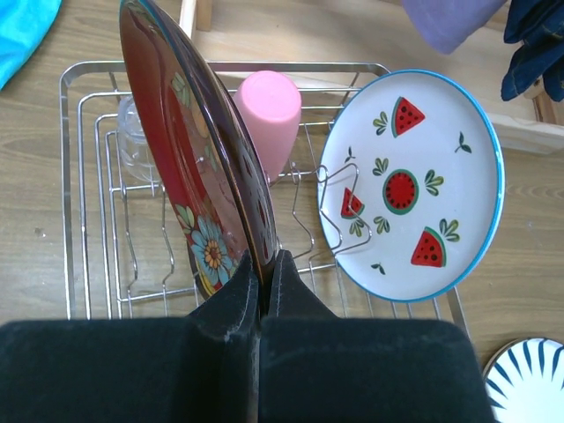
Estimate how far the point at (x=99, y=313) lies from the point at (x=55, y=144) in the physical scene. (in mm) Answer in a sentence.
The vector from the point at (x=55, y=144) to the point at (x=99, y=313) has a length of 184 millimeters.
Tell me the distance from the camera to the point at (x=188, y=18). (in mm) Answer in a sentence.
From where the picture was taken, the point at (x=188, y=18) is about 383 millimeters away.
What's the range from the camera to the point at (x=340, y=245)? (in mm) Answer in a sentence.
The camera sees the point at (x=340, y=245) at a depth of 380 millimeters.
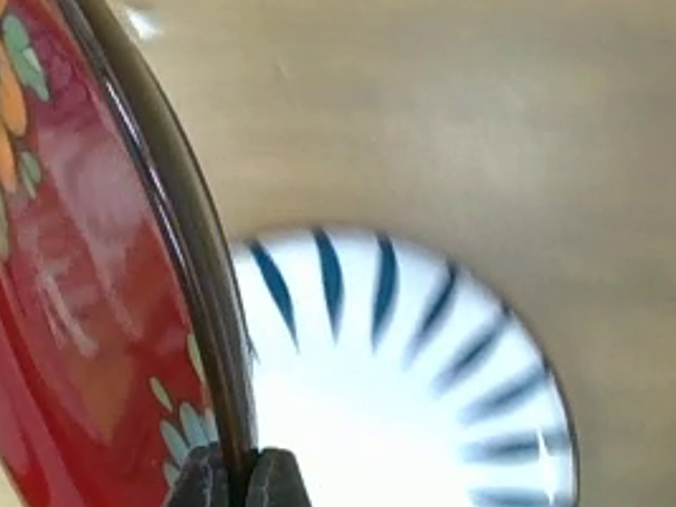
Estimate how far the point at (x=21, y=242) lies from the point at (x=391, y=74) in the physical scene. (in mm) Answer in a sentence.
The vector from the point at (x=391, y=74) to the point at (x=21, y=242) has a length of 237 millimeters.
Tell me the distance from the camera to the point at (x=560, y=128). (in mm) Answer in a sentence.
From where the picture was taken, the point at (x=560, y=128) is about 414 millimeters away.
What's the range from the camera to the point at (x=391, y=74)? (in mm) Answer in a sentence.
The camera sees the point at (x=391, y=74) at a depth of 420 millimeters.
